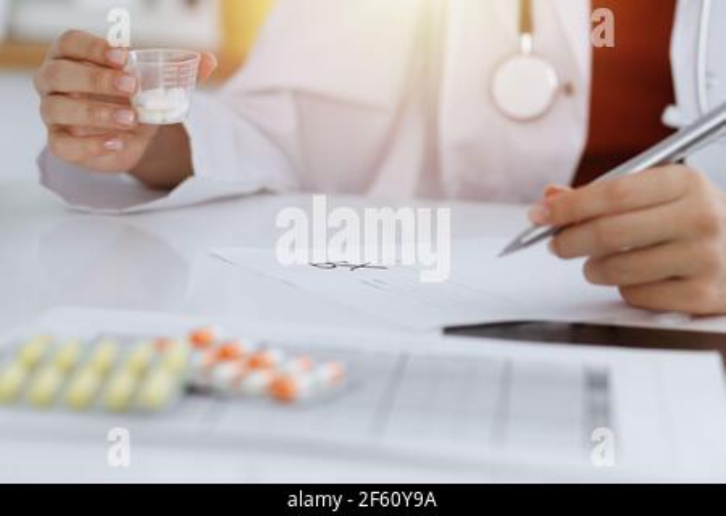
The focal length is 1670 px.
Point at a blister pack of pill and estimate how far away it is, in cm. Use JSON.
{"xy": [258, 370], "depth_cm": 70.3}
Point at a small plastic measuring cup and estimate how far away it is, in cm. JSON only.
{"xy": [163, 84], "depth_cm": 93.5}
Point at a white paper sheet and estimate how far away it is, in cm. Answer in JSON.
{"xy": [457, 294], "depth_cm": 85.3}
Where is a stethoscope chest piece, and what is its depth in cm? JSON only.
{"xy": [525, 87], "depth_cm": 118.4}
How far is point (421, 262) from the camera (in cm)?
92.9
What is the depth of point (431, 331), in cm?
78.4
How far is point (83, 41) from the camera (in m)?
0.999
